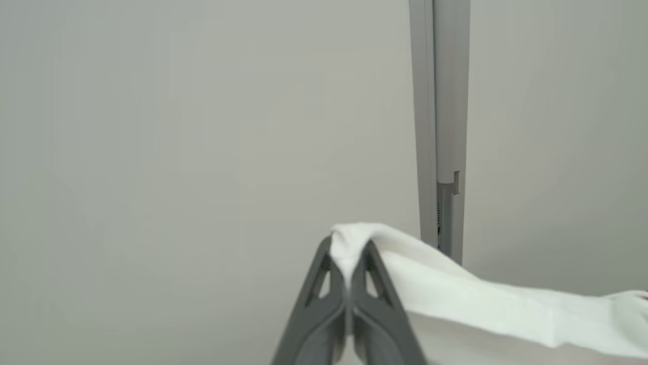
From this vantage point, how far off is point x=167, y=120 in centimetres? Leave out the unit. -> 31.7
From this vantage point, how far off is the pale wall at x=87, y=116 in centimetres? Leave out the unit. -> 30.4
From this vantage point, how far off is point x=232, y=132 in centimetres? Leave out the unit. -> 33.1
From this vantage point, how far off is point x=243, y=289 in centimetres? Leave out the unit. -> 41.0
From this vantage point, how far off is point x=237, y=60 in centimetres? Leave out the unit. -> 31.2
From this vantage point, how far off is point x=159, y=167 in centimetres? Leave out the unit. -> 32.9
